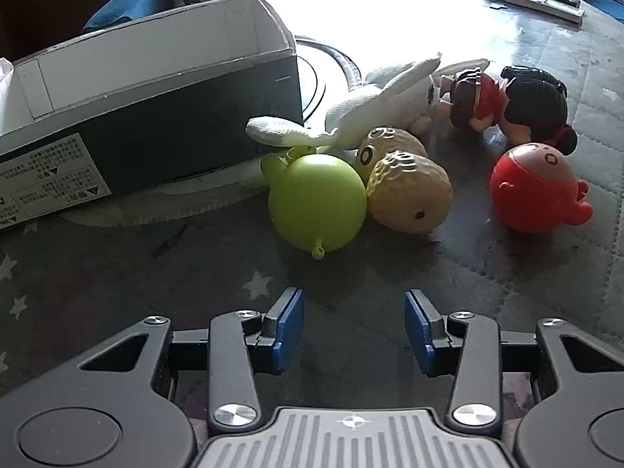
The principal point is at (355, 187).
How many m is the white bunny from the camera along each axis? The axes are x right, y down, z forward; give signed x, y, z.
(0.015, -0.057, 0.244)

